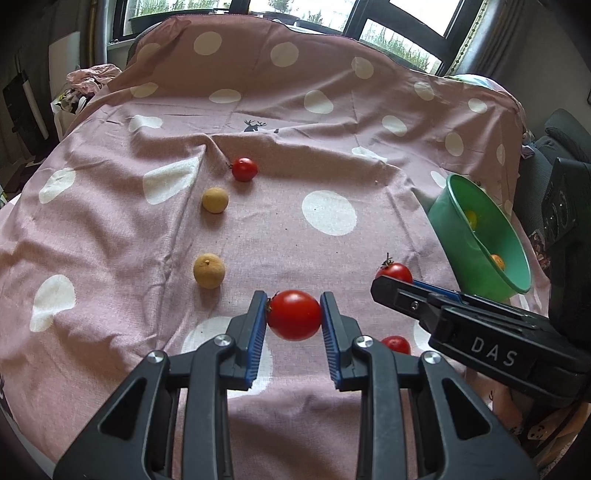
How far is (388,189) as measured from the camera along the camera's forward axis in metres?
0.297

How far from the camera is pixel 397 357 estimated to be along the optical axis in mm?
73

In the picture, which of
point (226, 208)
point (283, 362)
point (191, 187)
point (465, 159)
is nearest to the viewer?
point (283, 362)

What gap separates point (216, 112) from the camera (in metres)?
0.342

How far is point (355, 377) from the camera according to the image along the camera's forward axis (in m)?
0.065

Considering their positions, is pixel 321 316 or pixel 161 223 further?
pixel 161 223

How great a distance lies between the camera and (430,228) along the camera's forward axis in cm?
24.3

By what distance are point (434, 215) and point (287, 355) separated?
25.0 centimetres

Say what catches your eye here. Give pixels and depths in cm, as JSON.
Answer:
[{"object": "red tomato", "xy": [294, 314], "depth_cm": 10.5}, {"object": "pink dotted cloth", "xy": [332, 154], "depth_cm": 28.7}]

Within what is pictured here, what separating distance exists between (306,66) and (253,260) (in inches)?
18.96

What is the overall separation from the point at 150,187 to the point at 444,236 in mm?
333

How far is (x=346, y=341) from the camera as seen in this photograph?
0.080 m

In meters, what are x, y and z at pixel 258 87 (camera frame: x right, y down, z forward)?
(-0.085, -0.341, 0.411)

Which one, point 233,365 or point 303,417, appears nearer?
point 233,365

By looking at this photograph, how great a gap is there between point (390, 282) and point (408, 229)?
143 millimetres

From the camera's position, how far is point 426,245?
0.760ft

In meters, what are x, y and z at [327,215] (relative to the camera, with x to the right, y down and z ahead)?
(0.035, -0.031, 0.258)

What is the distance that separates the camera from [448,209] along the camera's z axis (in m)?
0.225
